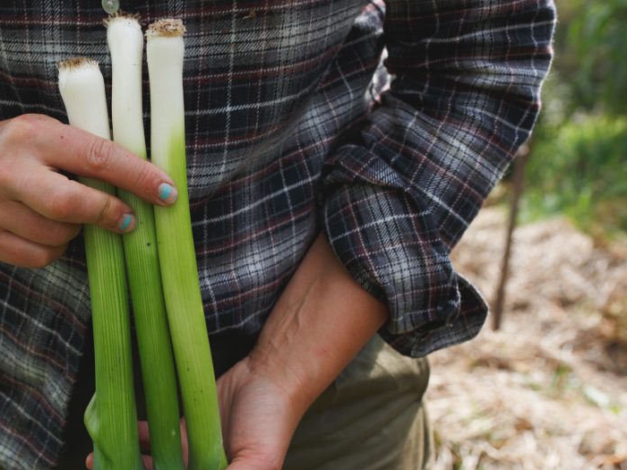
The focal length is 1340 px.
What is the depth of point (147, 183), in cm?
87.0
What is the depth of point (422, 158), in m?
1.02
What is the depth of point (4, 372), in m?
1.06
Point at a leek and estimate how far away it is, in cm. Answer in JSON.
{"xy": [194, 326], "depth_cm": 90.3}
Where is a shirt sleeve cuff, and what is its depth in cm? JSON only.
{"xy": [397, 255], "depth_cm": 100.2}
